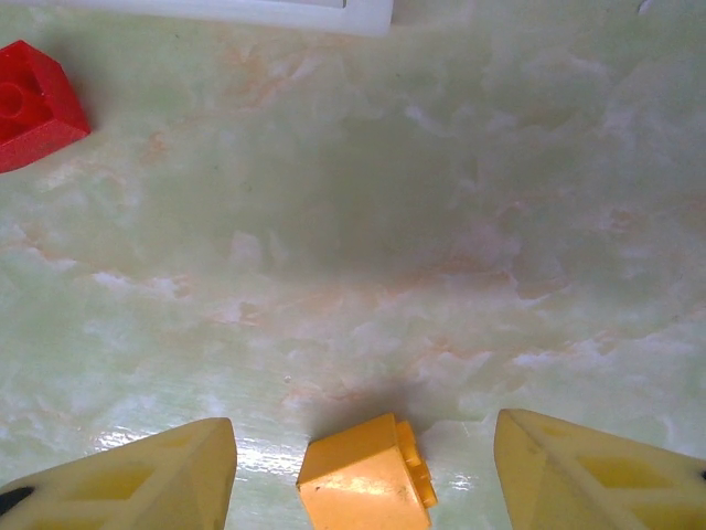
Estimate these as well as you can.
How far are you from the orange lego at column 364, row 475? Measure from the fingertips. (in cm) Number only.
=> 6.4
